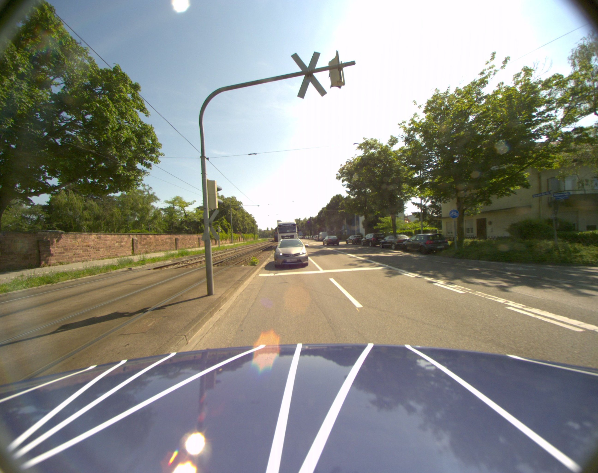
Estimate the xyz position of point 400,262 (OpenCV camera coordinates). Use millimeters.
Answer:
(5470, 1266, 11431)

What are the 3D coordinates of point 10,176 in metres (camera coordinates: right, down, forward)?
(-13.20, -2.82, 9.55)

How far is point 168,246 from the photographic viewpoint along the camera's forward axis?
24659mm

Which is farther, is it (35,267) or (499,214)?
(499,214)

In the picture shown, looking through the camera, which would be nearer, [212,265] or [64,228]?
[212,265]

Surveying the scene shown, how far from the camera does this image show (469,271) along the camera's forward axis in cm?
847

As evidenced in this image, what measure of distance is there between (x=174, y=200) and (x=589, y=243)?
7005 cm

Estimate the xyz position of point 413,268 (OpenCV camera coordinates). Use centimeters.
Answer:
(499, 131, 924)

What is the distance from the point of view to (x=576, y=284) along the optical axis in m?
6.02

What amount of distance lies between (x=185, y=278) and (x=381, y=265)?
29.4 feet

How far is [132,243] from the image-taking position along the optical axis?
19.0 meters

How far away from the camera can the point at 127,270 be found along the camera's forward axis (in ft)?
36.0

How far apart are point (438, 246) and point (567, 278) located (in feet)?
26.1

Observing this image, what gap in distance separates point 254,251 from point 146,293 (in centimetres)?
1957

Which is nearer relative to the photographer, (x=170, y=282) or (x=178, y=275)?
(x=170, y=282)

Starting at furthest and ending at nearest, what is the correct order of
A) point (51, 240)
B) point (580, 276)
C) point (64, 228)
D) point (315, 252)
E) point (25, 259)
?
point (64, 228) > point (315, 252) > point (51, 240) > point (25, 259) > point (580, 276)

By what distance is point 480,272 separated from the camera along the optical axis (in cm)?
809

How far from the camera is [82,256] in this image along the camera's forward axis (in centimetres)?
1449

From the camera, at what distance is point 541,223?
555 inches

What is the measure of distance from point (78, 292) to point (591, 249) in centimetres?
2115

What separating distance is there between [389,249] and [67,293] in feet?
73.2

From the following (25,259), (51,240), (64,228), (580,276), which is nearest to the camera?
(580,276)

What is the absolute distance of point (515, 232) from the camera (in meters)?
15.2
